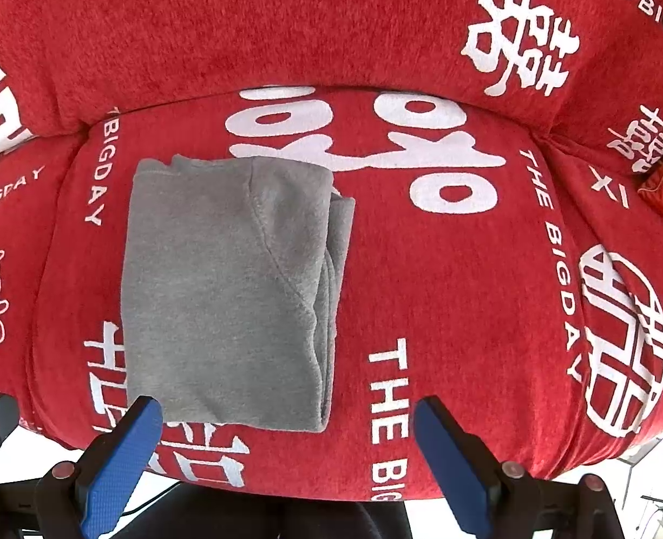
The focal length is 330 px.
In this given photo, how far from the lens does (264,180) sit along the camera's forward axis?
326 millimetres

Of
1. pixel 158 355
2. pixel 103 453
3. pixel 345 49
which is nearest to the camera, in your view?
pixel 103 453

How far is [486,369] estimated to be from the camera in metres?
0.331

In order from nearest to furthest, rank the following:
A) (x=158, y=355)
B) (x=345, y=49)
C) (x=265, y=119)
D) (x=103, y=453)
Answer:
1. (x=103, y=453)
2. (x=158, y=355)
3. (x=345, y=49)
4. (x=265, y=119)

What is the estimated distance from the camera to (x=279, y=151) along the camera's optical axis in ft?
1.295

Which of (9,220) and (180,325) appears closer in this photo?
(180,325)

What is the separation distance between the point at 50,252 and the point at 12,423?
16.25 inches

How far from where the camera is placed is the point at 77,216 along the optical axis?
0.374 m

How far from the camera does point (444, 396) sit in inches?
12.74

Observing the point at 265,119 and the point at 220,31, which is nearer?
the point at 220,31

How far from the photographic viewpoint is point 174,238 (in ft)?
0.992

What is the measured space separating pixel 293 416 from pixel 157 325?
0.152 meters

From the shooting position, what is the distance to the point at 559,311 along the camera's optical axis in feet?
1.188

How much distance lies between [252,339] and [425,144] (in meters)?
0.323

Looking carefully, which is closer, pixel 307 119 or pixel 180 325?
pixel 180 325

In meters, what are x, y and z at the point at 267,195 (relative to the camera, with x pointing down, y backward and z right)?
(-0.073, -0.319, -0.061)

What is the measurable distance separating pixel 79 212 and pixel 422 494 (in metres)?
0.599

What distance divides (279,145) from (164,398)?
12.62 inches

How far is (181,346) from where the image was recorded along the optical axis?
280 millimetres

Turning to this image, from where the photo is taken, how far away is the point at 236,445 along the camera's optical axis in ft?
1.034

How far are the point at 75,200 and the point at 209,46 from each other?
29.7 centimetres

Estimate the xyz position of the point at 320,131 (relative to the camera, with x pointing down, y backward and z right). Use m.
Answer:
(-0.178, -0.406, -0.010)

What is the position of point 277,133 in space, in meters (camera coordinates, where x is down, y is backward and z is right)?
(-0.178, -0.404, -0.065)
